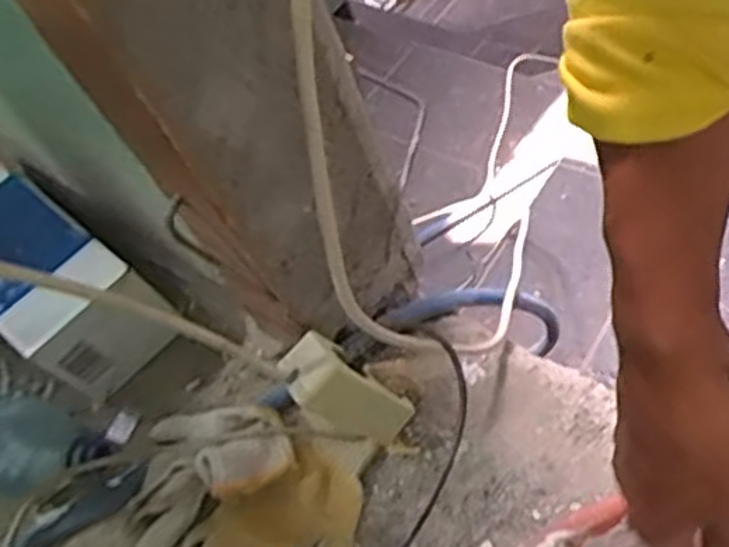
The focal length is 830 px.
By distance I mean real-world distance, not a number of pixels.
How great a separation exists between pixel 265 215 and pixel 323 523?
0.254 metres

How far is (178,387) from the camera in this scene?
2.787 ft

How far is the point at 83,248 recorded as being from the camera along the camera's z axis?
787 millimetres

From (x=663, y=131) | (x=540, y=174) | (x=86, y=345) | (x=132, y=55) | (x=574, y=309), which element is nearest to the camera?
(x=663, y=131)

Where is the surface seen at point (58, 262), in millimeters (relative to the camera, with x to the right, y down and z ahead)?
(-244, -6, 788)

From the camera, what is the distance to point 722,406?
0.320 meters

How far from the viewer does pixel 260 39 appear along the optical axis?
0.577m

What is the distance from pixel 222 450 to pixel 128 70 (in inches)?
12.90

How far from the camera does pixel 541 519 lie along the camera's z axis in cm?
65.5

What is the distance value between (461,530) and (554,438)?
0.110m

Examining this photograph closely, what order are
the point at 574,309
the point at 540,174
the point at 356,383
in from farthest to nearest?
the point at 540,174
the point at 574,309
the point at 356,383

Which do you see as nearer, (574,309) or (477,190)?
(574,309)

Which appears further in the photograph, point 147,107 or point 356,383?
point 356,383

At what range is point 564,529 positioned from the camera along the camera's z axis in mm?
486

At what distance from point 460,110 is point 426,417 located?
1072mm

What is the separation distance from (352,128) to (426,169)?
97.1 cm

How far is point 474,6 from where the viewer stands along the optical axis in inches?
111.18

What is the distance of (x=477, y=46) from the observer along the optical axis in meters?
2.185

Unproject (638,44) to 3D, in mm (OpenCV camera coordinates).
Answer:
(98, -83, 288)

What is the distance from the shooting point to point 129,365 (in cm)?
83.7

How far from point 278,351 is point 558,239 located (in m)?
0.607

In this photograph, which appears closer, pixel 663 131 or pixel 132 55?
pixel 663 131

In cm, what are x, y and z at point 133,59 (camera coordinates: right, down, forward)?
(-12.2, -12.0, 52.6)
